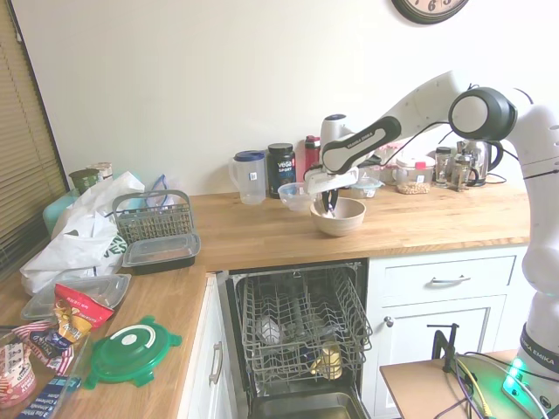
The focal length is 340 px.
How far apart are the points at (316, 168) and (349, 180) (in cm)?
14.4
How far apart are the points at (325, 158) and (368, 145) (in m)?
0.137
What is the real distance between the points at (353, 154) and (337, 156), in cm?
4.6
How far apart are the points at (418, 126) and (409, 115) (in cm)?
3.5
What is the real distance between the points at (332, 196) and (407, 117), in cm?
43.9
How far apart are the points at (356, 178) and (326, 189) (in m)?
0.120
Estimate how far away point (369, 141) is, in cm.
89.0
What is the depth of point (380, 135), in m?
0.868
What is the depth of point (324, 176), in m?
1.144
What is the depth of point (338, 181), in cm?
117.8
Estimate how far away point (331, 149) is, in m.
0.968
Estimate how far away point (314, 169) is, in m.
1.130
